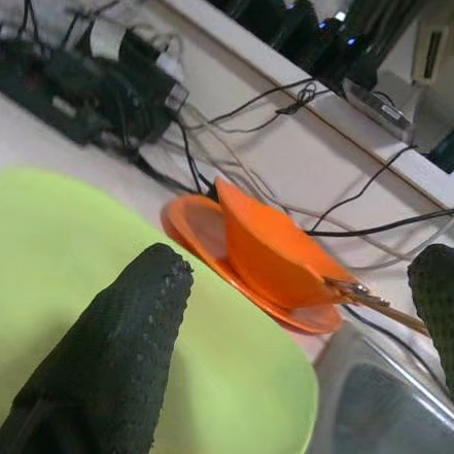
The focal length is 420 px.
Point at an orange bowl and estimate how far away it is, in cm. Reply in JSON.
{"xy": [277, 259], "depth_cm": 35.4}
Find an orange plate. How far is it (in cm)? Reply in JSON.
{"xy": [195, 235], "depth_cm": 40.8}
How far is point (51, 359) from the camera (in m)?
0.06
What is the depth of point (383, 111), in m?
0.56
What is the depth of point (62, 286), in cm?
20.7
